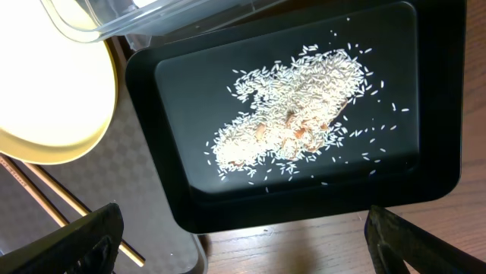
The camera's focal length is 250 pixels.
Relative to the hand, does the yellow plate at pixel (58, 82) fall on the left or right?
left
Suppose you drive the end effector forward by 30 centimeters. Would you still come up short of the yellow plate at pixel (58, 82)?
no
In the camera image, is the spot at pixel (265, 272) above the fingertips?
no
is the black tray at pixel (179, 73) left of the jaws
yes
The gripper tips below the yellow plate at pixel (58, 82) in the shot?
yes
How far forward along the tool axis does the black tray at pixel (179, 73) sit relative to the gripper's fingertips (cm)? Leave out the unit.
17.6
